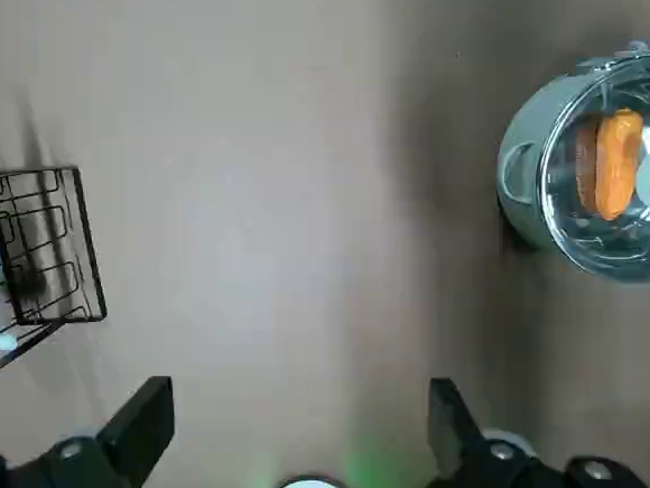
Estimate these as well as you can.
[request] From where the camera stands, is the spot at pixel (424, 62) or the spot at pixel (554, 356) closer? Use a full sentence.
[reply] Looking at the spot at pixel (424, 62) and the spot at pixel (554, 356), what sits nearer the lens is the spot at pixel (424, 62).
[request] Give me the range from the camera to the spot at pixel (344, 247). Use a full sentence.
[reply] By my estimate, the spot at pixel (344, 247) is 63.2 cm from the camera.
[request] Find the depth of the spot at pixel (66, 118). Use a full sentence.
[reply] Relative to the camera, the spot at pixel (66, 118) sits at a depth of 59.2 cm.
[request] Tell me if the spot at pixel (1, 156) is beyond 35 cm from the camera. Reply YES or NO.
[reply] YES
